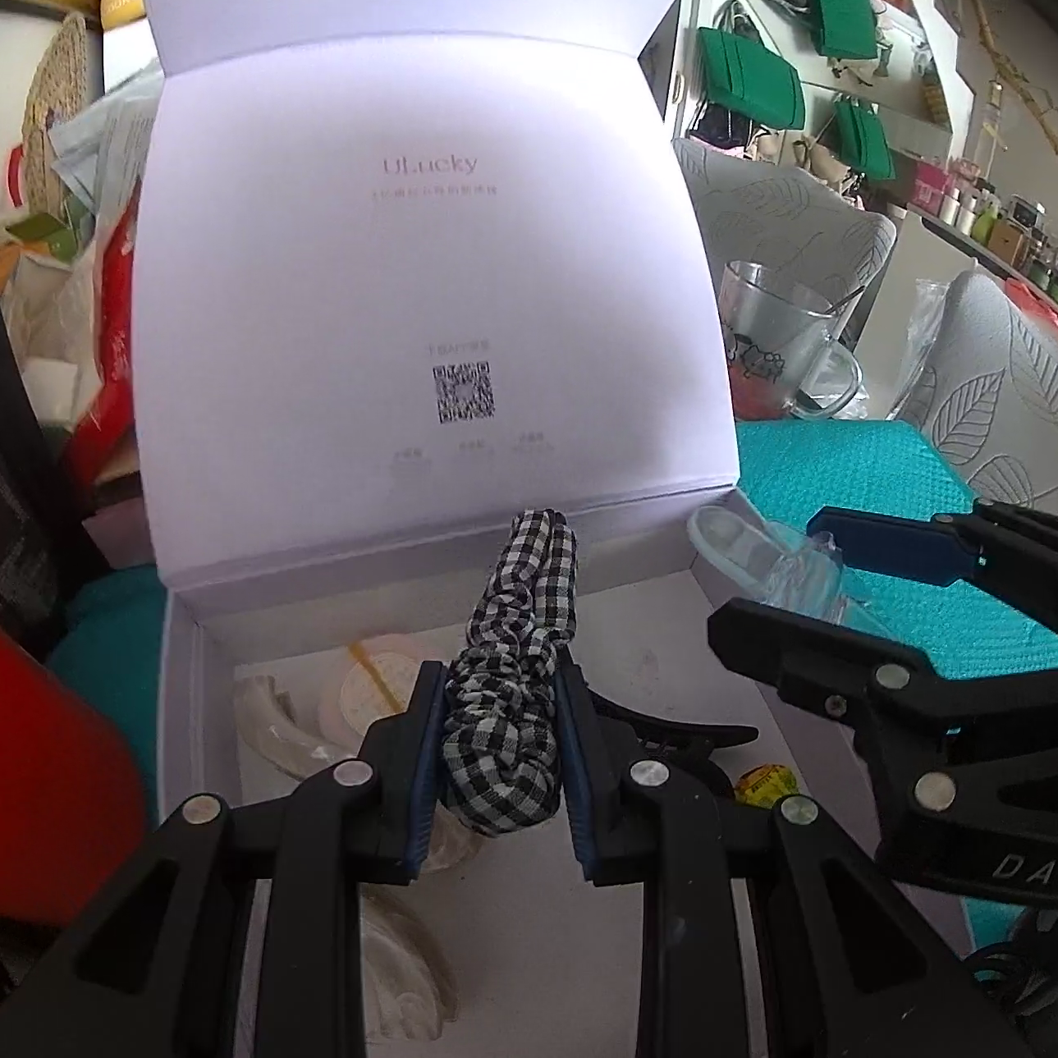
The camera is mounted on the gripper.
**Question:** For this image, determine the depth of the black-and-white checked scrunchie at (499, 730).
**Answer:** 3.6 in.

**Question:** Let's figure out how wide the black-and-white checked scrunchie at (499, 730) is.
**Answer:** 0.9 in.

